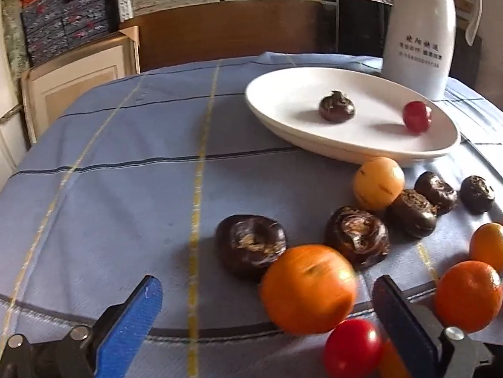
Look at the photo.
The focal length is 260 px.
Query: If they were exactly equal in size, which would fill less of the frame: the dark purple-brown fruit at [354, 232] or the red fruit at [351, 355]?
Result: the dark purple-brown fruit
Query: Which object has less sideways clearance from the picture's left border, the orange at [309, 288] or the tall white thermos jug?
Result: the orange
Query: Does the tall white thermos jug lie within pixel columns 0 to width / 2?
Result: no
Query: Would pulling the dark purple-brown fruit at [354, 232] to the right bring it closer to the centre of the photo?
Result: no
